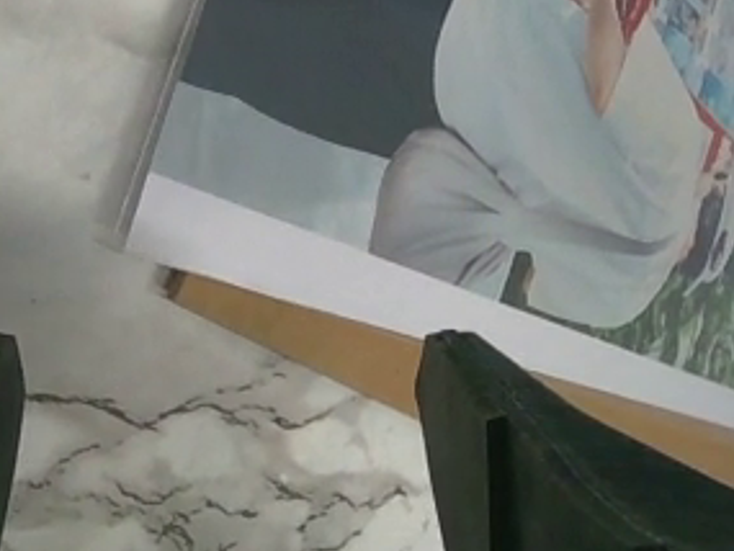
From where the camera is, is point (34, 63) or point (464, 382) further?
point (34, 63)

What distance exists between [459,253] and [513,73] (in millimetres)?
44

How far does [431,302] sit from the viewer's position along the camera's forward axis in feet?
0.776

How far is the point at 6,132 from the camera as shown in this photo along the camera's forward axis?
0.147 m

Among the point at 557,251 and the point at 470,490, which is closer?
the point at 470,490

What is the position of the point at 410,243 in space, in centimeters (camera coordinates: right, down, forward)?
(0.9, -0.7, 22.6)

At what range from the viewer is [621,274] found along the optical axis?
30.4 centimetres

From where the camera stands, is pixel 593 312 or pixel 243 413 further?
pixel 593 312

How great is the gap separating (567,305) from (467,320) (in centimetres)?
4.6

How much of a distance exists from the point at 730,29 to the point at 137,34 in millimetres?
220

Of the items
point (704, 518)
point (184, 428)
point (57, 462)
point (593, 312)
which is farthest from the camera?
point (593, 312)

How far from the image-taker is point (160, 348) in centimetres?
18.1

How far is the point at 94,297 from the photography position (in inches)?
6.59

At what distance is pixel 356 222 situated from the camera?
0.691 feet

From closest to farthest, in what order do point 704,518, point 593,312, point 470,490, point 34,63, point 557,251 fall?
point 704,518 → point 470,490 → point 34,63 → point 557,251 → point 593,312

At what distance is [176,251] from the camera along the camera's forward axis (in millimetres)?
177

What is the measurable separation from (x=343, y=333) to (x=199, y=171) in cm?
5.6

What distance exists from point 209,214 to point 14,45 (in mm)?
49

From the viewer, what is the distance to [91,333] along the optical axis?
0.169 metres

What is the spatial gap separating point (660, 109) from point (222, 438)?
0.170 m

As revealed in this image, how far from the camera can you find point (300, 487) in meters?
0.221

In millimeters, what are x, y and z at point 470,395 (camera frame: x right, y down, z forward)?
(12, 14, 122)

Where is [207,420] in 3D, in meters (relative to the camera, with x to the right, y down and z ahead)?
(-0.031, 0.028, 0.195)
